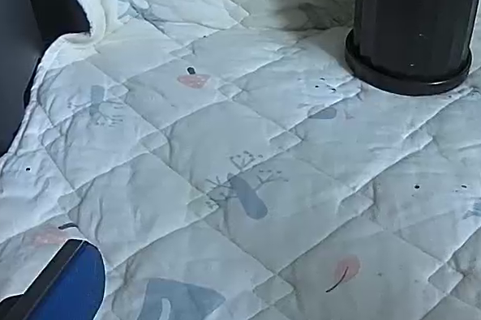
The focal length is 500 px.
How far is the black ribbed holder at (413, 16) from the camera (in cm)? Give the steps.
Physical size ~ 9.8 cm
Edge pixels: (355, 10), (473, 27)
Apparent size = sqrt((473 - 355)**2 + (27 - 10)**2) = 119 px
Depth = focal length * physical size / apparent size = 500 * 9.8 / 119 = 41.2 cm
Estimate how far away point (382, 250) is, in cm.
28.2
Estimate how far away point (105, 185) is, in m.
0.32
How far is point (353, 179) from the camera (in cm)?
32.9
